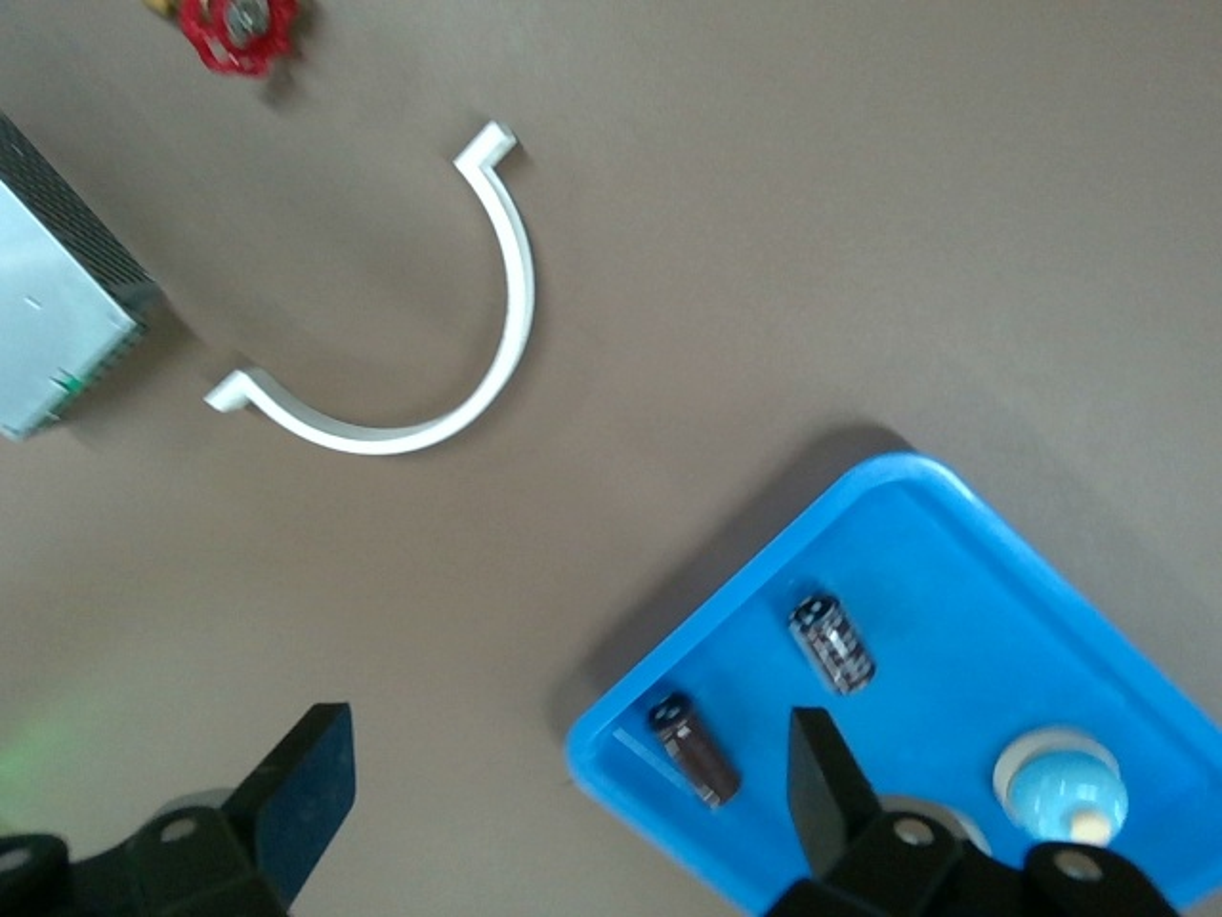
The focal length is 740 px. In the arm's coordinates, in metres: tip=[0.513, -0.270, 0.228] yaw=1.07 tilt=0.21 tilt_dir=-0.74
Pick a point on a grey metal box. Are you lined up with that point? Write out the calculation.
Grey metal box: at (60, 325)
Where the gripper would land: (619, 455)
Offset right in the image ≈ -0.260 m
Offset up in the image ≈ 0.075 m
Image right, in the arm's axes = (cos(yaw), sin(yaw)) = (cos(1.07), sin(1.07)) = (0.480, 0.877)
Image up, in the arm's axes = (-sin(yaw), cos(yaw)) = (-0.877, 0.480)
Move = offset right × image right + offset up × image up = -0.260 × (0.480, 0.877) + 0.075 × (-0.877, 0.480) = (-0.191, -0.192) m
Target = tip + move = (0.513, -0.270) + (-0.191, -0.192) = (0.322, -0.462) m
Distance to move = √((-0.191)² + (-0.192)²) = 0.271 m
Lined up (within 0.02 m)? 0.271 ≥ 0.02, so no
